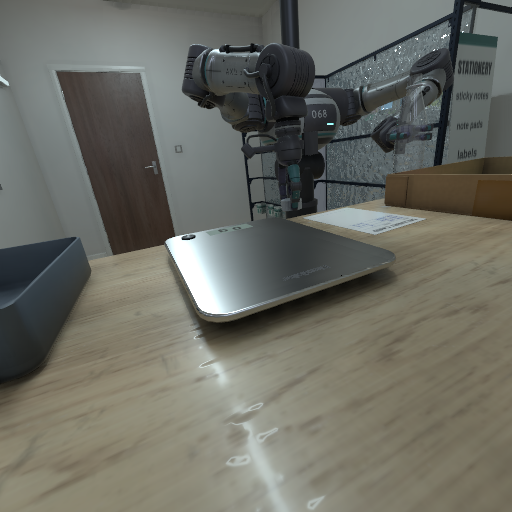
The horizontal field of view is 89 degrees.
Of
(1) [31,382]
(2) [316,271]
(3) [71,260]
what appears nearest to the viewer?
(1) [31,382]

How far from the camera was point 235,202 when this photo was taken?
3741 millimetres

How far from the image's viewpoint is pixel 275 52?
318mm

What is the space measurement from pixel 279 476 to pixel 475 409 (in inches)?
3.27

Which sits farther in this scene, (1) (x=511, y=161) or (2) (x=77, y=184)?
(2) (x=77, y=184)

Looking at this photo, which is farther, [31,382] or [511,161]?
[511,161]

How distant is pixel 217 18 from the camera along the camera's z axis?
3029mm

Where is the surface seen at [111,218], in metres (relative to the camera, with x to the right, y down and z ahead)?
(-1.742, -0.452, 3.144)

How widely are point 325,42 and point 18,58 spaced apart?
2.880 m

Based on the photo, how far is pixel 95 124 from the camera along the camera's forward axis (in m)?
2.831

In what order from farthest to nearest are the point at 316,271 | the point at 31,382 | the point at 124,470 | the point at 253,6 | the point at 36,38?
the point at 253,6
the point at 36,38
the point at 316,271
the point at 31,382
the point at 124,470

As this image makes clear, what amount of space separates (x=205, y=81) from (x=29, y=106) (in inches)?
128.35

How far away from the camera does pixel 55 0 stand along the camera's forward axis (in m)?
2.449

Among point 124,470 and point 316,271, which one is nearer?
point 124,470

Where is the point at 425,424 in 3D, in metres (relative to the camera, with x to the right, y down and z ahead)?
(0.066, 0.066, 0.101)

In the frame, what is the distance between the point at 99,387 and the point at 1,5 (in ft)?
12.627

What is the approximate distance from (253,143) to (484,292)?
12.415 ft

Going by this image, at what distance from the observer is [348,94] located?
2.666 ft

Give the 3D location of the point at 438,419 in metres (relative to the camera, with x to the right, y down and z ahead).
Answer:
(0.072, 0.064, 0.103)

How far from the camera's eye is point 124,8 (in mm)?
2667

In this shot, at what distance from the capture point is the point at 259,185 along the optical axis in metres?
3.823

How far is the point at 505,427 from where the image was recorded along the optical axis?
0.320 ft

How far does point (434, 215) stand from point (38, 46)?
369.4cm
